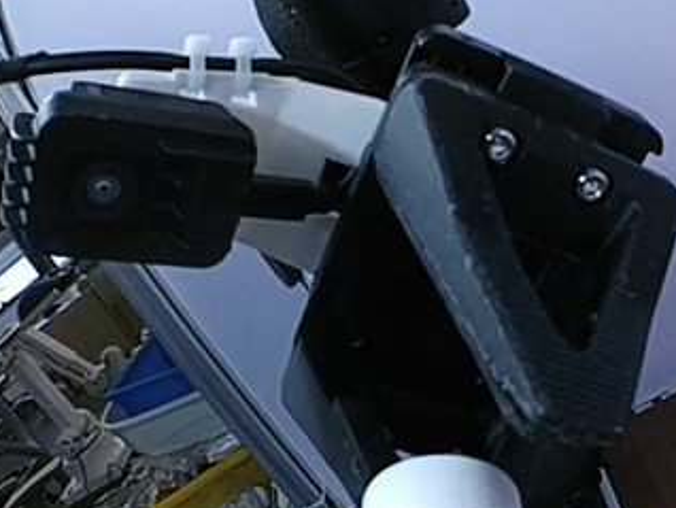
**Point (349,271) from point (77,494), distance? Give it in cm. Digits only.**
123.0

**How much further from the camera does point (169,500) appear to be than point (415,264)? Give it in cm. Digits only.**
73.0

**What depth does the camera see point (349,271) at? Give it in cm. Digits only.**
16.7

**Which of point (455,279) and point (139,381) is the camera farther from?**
point (139,381)

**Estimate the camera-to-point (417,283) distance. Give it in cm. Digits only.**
17.1

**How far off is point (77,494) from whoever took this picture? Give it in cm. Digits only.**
121.5

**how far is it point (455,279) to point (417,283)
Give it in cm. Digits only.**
5.6

